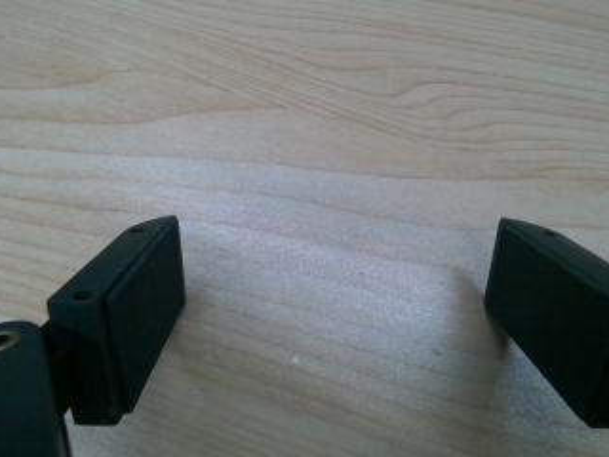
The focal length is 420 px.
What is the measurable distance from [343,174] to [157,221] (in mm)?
56

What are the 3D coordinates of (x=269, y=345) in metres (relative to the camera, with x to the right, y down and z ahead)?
(-0.008, 0.028, 0.098)

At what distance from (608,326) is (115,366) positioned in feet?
0.245

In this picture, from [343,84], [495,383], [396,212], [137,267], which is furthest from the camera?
[343,84]

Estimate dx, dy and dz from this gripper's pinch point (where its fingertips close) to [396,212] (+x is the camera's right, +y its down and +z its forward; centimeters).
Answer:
(1.7, -1.1, 0.3)

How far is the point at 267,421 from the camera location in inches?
3.57

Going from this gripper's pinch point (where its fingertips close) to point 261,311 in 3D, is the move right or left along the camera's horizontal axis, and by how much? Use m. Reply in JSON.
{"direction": "left", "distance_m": 0.019}

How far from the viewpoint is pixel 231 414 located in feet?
0.299

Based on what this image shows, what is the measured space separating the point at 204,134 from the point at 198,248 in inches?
1.51

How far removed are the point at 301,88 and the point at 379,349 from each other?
0.086m

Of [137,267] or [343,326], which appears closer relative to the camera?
[137,267]

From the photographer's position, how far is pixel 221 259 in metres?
0.108

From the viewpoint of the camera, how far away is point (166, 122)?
0.129 metres

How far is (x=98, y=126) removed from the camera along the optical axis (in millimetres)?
128

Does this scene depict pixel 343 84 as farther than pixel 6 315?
Yes

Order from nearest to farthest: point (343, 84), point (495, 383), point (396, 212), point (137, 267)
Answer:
point (137, 267)
point (495, 383)
point (396, 212)
point (343, 84)

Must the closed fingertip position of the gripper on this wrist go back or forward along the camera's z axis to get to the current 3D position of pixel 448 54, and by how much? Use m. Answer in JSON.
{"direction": "forward", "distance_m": 0.032}

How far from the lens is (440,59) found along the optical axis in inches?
5.63

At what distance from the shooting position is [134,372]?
6.8 cm

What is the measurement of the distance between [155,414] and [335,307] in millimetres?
48

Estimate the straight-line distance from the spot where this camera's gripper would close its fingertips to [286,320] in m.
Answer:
0.023

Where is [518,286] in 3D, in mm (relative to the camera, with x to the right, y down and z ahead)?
(42, 11, 80)

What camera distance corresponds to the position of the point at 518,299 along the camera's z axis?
3.17 inches

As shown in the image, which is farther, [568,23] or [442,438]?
[568,23]

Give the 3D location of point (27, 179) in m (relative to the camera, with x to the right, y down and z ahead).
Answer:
(-0.080, -0.014, 0.118)

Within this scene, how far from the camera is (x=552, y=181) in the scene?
12.1 centimetres

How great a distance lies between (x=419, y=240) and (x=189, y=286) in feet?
0.202
